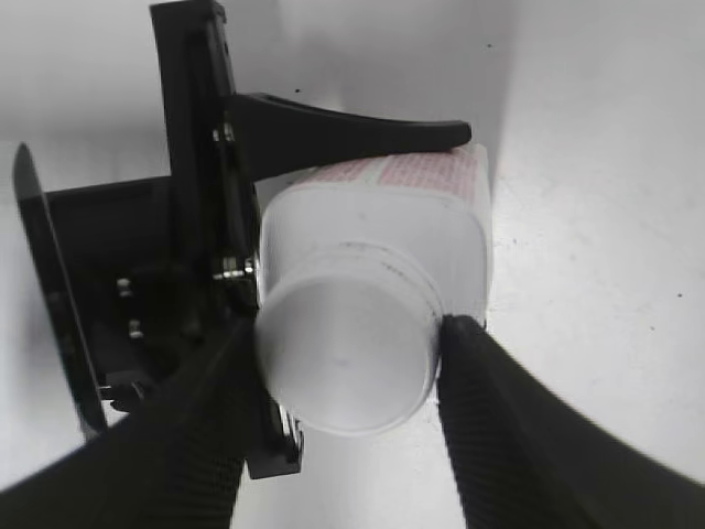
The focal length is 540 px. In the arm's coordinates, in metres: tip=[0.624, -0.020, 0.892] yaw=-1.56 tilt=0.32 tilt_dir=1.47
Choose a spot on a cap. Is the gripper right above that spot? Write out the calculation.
Cap: at (344, 355)
Where the gripper would land: (349, 357)
Gap right in the image ≈ 0.003 m
Gap up in the image ≈ 0.010 m
Image right, in the arm's axes = (cos(yaw), sin(yaw)) = (cos(-1.56), sin(-1.56)) = (0.011, -1.000)
Image up, in the arm's axes = (-sin(yaw), cos(yaw)) = (1.000, 0.011)
Move = gap right × image right + gap up × image up = 0.003 × (0.011, -1.000) + 0.010 × (1.000, 0.011) = (0.010, -0.003) m
New position = tip + move = (0.624, -0.020) + (0.010, -0.003) = (0.634, -0.023) m
Length of the move = √(0.010² + (-0.003)²) = 0.010 m
Lined up (within 0.02 m)? 0.010 < 0.02, so yes
